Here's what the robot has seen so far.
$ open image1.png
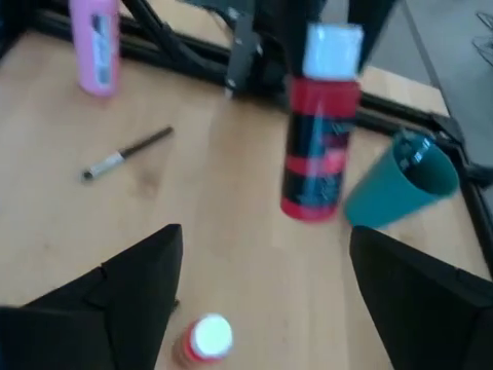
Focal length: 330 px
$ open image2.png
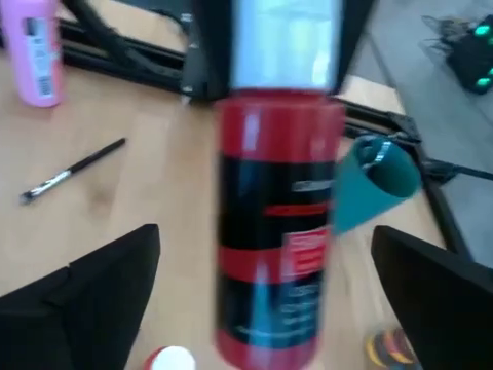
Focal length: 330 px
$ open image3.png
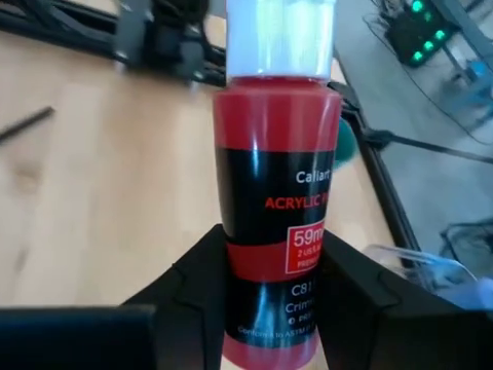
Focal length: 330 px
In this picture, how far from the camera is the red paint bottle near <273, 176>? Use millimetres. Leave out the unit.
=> 75
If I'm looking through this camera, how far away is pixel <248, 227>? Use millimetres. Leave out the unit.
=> 80
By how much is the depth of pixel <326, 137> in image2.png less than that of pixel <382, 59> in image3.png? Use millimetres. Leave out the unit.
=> 2940
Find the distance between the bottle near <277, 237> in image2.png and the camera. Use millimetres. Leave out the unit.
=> 82
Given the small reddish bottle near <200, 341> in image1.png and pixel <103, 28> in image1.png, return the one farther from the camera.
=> pixel <103, 28> in image1.png
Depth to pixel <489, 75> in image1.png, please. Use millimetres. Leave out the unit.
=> 2836
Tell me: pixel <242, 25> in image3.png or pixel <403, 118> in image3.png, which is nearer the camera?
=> pixel <242, 25> in image3.png
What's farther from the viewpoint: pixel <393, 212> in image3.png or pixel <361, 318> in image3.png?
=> pixel <393, 212> in image3.png
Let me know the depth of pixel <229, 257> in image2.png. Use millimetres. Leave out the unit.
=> 89
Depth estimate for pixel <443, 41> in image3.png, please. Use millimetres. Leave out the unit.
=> 2998
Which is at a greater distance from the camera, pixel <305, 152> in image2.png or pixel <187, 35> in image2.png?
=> pixel <187, 35> in image2.png
